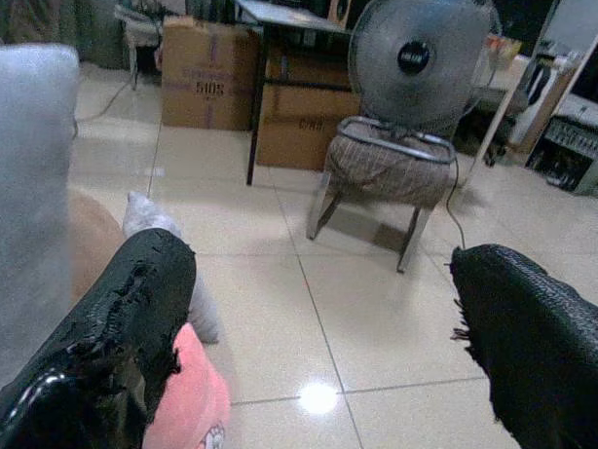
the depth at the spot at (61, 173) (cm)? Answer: 30.6 cm.
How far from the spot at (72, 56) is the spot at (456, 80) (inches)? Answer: 44.2 in.
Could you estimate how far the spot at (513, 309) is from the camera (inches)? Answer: 3.0 in.
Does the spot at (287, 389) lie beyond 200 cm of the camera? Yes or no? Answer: No.
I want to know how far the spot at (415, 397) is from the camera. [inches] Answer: 40.2 in.
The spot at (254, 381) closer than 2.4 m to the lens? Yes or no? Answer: Yes.
